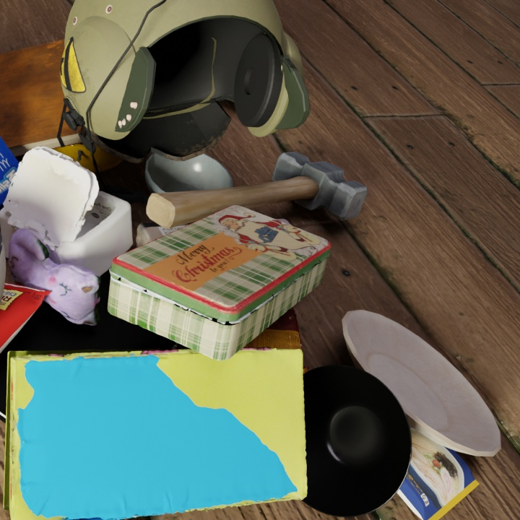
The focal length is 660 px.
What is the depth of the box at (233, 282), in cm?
56.4
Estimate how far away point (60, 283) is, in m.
0.58
